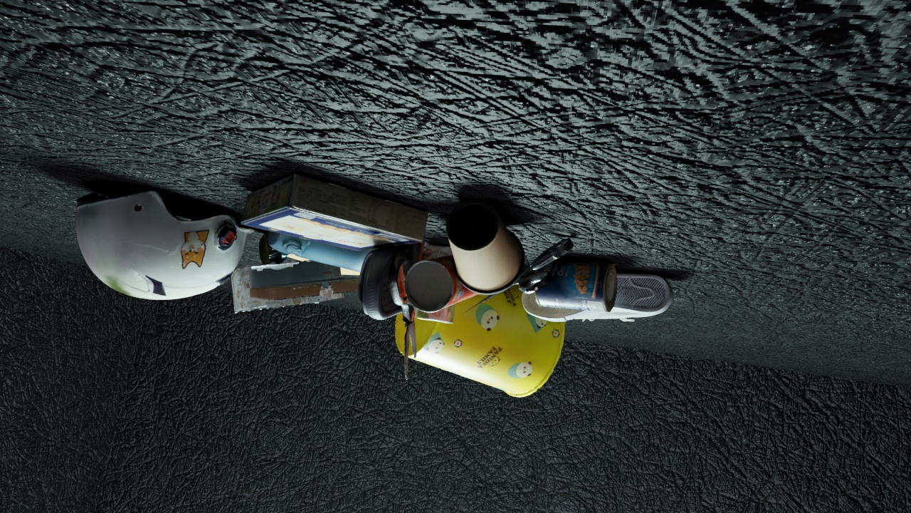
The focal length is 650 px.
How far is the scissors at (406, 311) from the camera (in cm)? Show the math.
Opposite edges: (413, 245), (404, 378)
True span across the line of sight ≈ 19.2 cm
Apparent span = √((413 − 404)² + (378 − 245)²) = 133 px
Distance = focal length × true span / apparent span = 650 × 19.2 / 133 = 93.8 cm
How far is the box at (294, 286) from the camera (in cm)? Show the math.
Opposite edges: (232, 293), (357, 278)
True span across the line of sight ≈ 22.0 cm
Apparent span = √((357 − 232)² + (293 − 278)²) = 126 px
Distance = focal length × true span / apparent span = 650 × 22.0 / 126 = 113.5 cm
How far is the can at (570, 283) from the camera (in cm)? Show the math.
Opposite edges: (533, 293), (615, 298)
True span across the line of sight ≈ 12.5 cm
Apparent span = √((615 − 533)² + (298 − 293)²) = 82 px
Distance = focal length × true span / apparent span = 650 × 12.5 / 82 = 99.1 cm
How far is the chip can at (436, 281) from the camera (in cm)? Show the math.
Opposite edges: (405, 274), (476, 294)
True span across the line of sight ≈ 10.6 cm
Apparent span = √((476 − 405)² + (294 − 274)²) = 74 px
Distance = focal length × true span / apparent span = 650 × 10.6 / 74 = 93.1 cm
